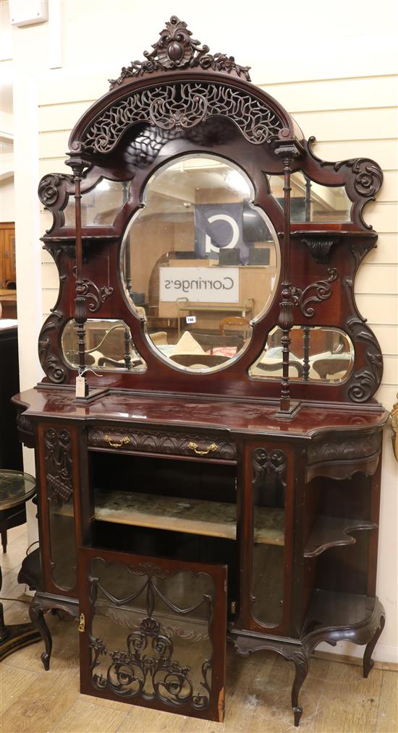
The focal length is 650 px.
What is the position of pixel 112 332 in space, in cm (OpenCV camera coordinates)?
(-41, -16, 310)

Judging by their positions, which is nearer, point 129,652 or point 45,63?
point 129,652

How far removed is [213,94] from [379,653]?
2.53 m

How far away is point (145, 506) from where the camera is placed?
9.50ft

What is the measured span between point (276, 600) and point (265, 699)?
1.68ft

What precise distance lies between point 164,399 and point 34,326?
2.80ft

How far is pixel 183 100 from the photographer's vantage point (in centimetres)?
263

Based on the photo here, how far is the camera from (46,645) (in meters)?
2.88

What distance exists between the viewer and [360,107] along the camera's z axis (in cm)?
267

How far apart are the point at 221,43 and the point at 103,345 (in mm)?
1443

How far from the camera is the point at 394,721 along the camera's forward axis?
2596 mm

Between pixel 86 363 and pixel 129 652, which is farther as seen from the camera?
pixel 86 363

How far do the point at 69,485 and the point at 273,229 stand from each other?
4.52ft

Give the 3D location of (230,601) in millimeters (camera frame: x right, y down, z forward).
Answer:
(142, 1065, 2957)

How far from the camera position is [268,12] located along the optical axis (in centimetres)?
275

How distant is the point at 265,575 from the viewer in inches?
100

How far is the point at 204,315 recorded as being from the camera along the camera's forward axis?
9.59ft

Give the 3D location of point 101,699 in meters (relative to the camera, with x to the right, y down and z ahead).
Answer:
(-0.40, 1.38, 2.70)

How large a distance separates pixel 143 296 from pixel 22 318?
731 mm

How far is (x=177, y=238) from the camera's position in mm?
2912
